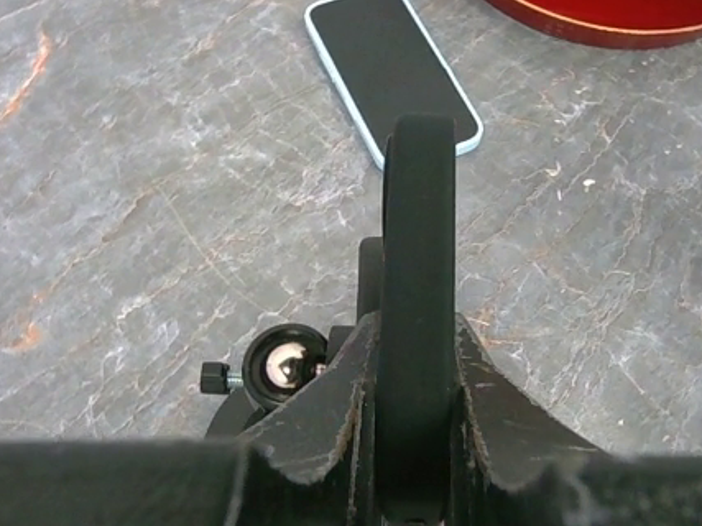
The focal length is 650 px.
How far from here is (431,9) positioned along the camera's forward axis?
1.555ft

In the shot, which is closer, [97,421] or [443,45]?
[97,421]

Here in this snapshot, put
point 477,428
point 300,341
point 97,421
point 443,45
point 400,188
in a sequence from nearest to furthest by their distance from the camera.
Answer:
point 477,428 < point 400,188 < point 300,341 < point 97,421 < point 443,45

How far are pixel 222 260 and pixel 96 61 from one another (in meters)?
0.180

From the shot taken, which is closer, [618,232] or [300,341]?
[300,341]

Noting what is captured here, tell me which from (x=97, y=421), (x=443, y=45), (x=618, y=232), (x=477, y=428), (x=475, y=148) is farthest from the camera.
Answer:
(x=443, y=45)

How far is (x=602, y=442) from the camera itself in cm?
34.6

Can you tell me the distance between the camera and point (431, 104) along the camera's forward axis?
42.5cm

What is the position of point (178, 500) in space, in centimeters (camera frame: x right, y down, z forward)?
(-0.9, 1.2, 3.5)

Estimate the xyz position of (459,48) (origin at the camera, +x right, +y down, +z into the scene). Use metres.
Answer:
(0.079, -0.156, 0.458)

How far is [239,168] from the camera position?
42.3 centimetres

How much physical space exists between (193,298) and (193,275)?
0.048 ft

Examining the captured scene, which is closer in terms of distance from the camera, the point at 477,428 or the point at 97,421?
the point at 477,428

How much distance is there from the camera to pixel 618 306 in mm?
376

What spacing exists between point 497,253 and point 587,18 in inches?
8.16

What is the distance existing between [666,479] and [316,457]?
0.048 metres

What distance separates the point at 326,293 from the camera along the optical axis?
0.387 meters

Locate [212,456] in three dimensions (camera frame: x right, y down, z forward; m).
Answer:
(-0.008, 0.011, 0.037)

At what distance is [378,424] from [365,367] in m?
0.015

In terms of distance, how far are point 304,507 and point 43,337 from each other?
37.6 cm

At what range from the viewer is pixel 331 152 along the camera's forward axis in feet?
1.399

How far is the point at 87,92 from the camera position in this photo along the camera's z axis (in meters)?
0.450

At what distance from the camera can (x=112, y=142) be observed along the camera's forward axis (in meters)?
0.434
